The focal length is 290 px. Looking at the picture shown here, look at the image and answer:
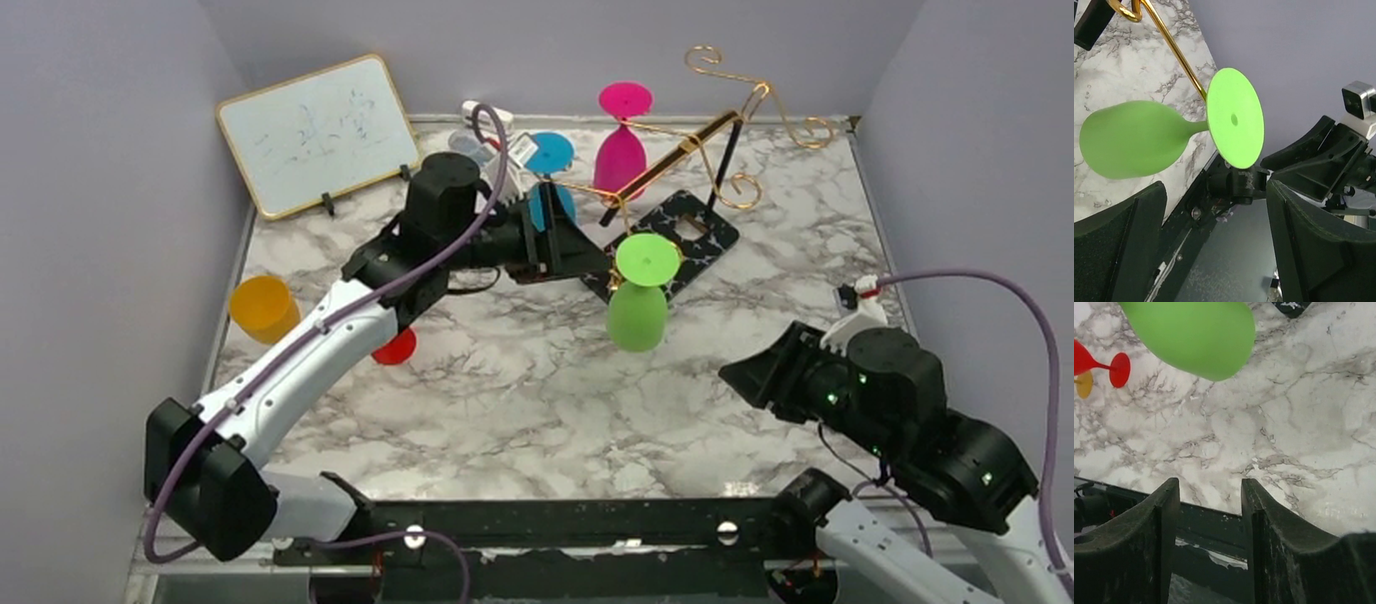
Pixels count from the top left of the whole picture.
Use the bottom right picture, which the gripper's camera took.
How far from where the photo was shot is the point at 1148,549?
0.274ft

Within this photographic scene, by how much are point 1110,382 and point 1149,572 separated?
0.606m

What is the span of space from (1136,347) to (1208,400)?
0.223m

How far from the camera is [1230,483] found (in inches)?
17.15

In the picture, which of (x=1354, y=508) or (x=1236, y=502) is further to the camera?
(x=1236, y=502)

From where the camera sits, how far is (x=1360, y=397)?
325 millimetres

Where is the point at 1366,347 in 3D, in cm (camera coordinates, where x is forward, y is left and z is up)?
(32.1, -15.8, 11.9)

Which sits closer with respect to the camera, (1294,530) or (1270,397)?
(1294,530)

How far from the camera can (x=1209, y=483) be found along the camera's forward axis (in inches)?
18.14

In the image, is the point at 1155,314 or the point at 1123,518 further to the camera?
the point at 1155,314

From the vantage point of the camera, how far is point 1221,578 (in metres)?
0.445

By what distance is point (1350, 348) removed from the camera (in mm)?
331

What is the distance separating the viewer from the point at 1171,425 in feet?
1.675

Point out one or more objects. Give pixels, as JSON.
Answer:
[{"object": "green glass", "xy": [1186, 321]}]

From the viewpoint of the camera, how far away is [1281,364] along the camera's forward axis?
0.383 metres

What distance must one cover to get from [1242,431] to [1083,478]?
471mm

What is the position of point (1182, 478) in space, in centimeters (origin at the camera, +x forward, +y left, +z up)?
(49.6, 7.3, -4.4)

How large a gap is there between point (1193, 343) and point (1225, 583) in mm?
357
